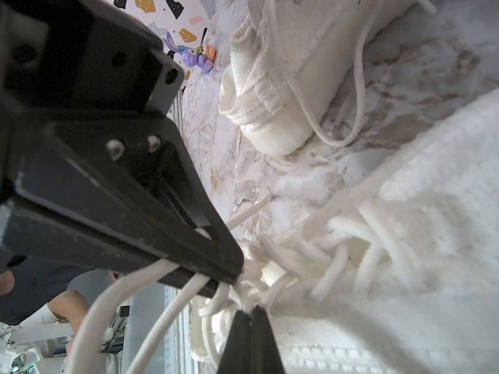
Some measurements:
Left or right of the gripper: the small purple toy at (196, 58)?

left

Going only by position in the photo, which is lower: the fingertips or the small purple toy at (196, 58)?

the fingertips

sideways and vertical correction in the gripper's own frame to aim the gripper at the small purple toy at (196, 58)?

105 millimetres to the left / 108 millimetres up

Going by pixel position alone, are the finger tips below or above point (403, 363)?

above

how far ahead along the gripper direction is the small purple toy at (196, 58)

roughly 410 millimetres

